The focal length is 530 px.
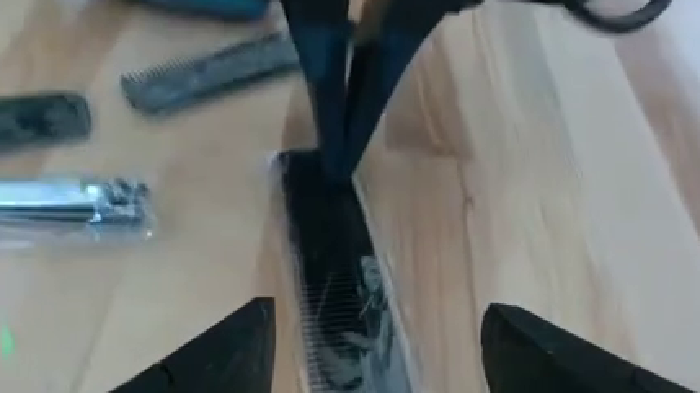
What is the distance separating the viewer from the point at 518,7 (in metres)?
0.33

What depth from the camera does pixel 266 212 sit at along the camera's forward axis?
19.8 centimetres

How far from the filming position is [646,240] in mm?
216

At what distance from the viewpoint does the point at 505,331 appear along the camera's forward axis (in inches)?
3.62

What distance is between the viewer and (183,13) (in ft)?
0.91

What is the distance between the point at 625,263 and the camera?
0.677 ft

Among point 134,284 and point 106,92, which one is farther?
point 106,92

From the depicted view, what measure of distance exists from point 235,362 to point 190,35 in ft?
0.74

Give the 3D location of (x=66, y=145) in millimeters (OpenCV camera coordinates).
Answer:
(-112, -20, 205)

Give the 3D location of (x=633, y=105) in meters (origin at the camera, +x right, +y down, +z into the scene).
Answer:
(0.144, -0.046, 0.278)

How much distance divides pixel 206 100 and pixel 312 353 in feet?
0.42

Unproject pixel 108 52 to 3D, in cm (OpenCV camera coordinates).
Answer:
(-11.4, -6.7, 24.8)

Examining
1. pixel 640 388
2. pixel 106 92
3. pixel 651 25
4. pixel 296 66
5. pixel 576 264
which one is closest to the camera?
pixel 640 388

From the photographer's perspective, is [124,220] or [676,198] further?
[676,198]

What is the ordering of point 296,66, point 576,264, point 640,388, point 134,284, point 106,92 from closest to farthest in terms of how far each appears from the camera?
1. point 640,388
2. point 134,284
3. point 576,264
4. point 106,92
5. point 296,66

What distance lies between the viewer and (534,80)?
28.0 cm

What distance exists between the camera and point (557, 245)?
20.7 cm

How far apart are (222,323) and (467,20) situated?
0.881 ft

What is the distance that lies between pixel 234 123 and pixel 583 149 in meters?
0.16

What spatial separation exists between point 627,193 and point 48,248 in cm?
23.0

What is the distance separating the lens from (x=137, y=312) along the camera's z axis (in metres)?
0.16

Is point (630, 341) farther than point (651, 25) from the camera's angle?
No
